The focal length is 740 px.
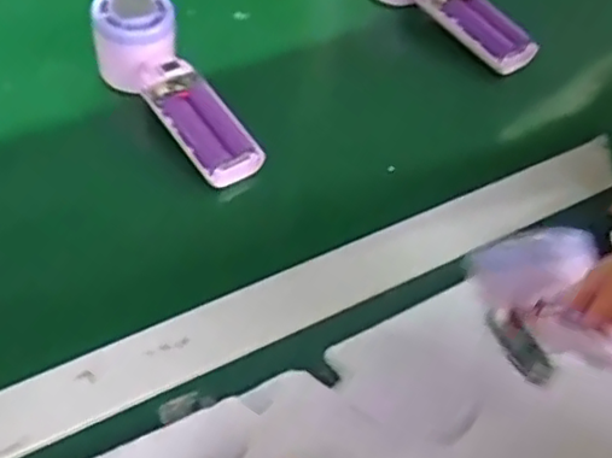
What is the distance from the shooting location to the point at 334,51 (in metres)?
0.711

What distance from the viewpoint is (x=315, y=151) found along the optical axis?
2.196 ft

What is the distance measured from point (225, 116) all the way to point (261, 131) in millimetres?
139

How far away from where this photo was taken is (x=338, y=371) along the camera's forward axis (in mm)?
402

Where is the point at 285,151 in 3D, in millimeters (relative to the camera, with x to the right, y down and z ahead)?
(-19, -66, 658)

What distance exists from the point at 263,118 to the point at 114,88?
0.138 m

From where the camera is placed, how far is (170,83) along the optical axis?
51.8 centimetres

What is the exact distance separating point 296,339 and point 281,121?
0.914 ft

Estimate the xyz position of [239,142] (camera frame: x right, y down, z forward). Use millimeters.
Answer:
(-45, -56, 501)

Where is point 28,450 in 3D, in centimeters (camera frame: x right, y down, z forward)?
(-14.1, 11.3, 36.4)

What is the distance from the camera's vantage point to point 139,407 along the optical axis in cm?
38.5

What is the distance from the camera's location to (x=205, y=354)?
41.3 cm

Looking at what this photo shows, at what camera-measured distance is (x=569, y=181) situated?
20.85 inches

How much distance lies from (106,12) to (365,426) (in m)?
0.334

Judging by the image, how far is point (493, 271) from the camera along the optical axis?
0.371 m

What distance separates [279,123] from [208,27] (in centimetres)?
10.5

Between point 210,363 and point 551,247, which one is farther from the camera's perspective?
point 210,363

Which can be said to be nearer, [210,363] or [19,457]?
[19,457]

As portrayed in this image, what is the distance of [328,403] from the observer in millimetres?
378

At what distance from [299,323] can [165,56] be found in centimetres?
22.1
